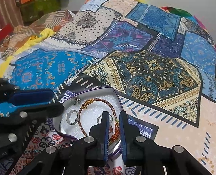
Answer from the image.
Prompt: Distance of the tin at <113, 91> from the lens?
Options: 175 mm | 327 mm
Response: 175 mm

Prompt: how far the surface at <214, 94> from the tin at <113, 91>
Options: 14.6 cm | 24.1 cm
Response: 24.1 cm

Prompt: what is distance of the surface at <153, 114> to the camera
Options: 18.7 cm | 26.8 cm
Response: 18.7 cm

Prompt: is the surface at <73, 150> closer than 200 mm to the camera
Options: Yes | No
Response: Yes

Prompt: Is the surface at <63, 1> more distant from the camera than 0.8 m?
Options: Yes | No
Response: Yes

